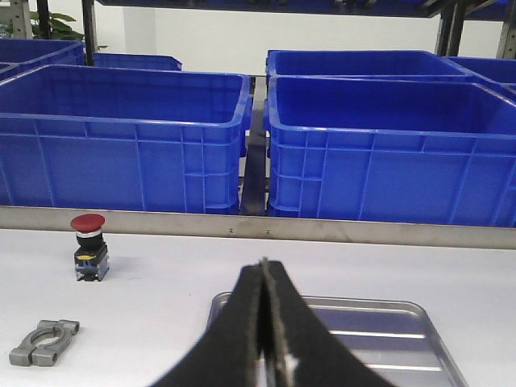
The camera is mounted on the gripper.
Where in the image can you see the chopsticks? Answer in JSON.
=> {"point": null}
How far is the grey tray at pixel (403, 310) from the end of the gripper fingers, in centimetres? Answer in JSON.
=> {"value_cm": 38.2}
